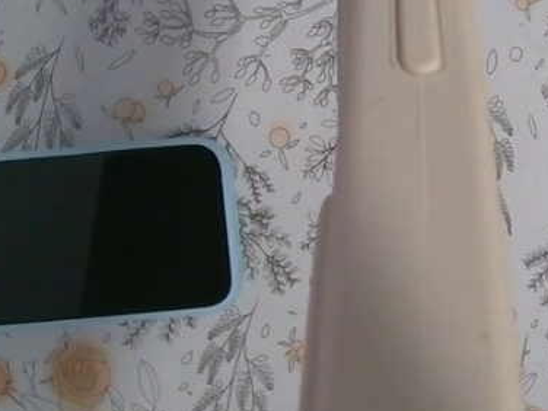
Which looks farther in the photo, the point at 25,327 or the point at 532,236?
the point at 25,327

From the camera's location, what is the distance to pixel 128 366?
11.87 inches

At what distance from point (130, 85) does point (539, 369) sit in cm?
22.2

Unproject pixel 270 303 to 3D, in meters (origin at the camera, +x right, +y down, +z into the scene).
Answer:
(0.000, 0.043, 0.288)

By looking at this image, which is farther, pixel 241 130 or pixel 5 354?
pixel 5 354

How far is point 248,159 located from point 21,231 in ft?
0.329

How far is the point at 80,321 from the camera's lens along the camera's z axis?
292 mm

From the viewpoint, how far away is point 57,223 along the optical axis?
0.953ft

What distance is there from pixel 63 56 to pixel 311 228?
0.439ft

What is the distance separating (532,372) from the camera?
0.270 metres

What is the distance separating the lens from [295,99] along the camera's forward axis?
28.1 centimetres

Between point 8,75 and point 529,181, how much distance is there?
237mm

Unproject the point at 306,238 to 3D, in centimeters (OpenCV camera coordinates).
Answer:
(1.6, 1.4, 28.4)

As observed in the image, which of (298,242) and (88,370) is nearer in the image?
(298,242)

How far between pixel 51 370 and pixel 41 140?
0.103 m

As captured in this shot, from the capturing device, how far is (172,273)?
0.283m

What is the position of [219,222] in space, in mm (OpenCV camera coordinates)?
(-22, 7, 278)

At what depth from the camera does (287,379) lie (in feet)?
0.948

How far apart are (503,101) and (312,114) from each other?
0.278 feet

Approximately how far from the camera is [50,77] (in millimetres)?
300

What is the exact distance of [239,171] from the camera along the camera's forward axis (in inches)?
11.32
